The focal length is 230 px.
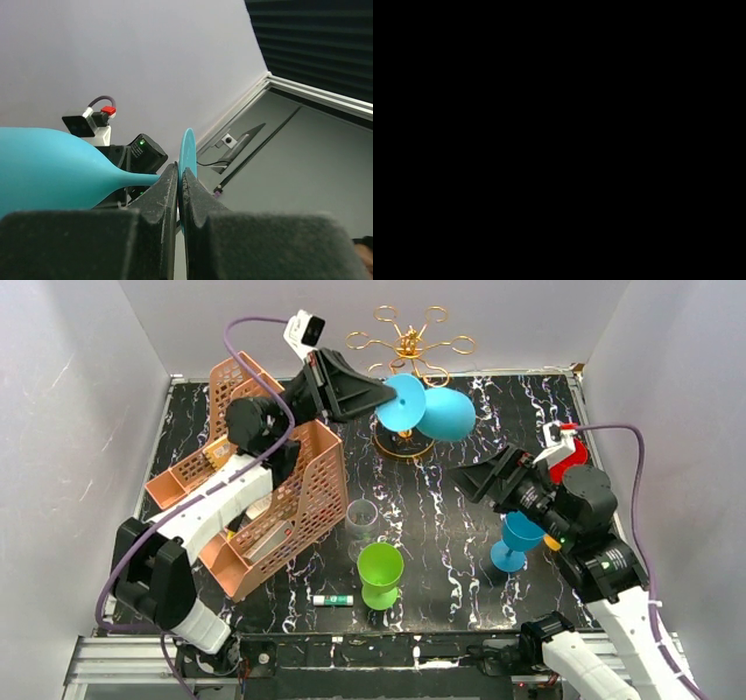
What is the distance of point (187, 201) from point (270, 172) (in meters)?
3.02

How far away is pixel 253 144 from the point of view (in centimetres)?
328.0

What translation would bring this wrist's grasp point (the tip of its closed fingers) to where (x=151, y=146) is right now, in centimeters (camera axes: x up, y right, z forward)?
(1.1, -5.0, 23.3)

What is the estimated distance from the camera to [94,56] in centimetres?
58.7

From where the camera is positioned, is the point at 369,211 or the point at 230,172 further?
the point at 230,172

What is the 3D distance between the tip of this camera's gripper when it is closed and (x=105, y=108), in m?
0.27

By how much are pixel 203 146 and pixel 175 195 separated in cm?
78.8

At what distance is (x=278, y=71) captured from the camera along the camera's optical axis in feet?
10.22

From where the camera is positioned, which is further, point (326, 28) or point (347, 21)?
point (326, 28)

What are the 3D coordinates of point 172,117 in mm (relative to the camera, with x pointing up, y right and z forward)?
(83, -33, 791)

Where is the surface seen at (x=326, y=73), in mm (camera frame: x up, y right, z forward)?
(729, 1555, 2433)

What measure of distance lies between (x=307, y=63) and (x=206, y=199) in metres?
2.98

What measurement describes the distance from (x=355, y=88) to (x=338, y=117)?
675mm

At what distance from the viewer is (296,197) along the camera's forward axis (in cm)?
252.2

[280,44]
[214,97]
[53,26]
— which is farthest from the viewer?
[280,44]

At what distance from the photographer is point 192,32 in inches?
26.68

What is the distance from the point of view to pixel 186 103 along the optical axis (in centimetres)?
78.9

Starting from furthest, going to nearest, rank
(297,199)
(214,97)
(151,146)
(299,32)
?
(297,199)
(299,32)
(214,97)
(151,146)

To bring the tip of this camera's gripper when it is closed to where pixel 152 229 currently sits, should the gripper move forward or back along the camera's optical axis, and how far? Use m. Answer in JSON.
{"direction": "back", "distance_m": 0.106}

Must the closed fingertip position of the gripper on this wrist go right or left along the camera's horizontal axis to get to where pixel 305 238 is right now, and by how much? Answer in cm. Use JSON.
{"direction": "right", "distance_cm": 1.9}

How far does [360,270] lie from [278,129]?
3.45m

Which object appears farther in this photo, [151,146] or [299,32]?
[299,32]

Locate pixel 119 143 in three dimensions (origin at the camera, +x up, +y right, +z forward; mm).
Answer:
(-7, -204, 741)

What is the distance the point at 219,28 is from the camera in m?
0.71

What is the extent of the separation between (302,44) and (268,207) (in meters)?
1.83

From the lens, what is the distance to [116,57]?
2.006 ft

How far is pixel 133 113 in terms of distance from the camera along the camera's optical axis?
71.3 centimetres
